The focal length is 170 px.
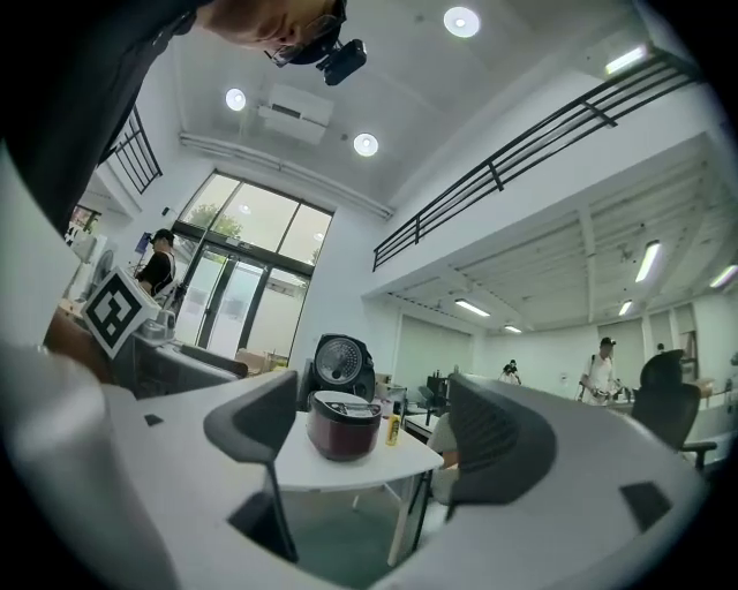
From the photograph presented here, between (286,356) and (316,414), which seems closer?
(316,414)

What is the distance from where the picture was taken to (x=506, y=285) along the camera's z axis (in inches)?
103.42

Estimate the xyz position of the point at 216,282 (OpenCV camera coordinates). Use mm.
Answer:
(-3127, -166, 2895)

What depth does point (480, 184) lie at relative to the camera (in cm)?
192.6

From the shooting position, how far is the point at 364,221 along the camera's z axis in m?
4.533

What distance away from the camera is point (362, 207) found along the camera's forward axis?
4452mm

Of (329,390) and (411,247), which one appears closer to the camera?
(329,390)

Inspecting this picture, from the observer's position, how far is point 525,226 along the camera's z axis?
1.212 meters

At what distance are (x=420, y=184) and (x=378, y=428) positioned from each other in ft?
14.365

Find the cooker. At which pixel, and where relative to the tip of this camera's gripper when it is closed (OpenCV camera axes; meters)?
(343, 424), offset (-0.071, 0.352, 0.342)

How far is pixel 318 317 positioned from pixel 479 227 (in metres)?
3.176

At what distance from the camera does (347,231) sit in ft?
13.999

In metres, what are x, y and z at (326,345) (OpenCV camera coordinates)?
(-0.201, 0.260, 0.803)

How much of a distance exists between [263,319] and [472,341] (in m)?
6.365

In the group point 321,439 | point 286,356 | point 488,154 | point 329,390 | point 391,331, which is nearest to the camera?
point 321,439

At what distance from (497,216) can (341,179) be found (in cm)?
388.0

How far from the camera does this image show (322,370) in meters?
0.775

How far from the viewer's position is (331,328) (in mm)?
3566
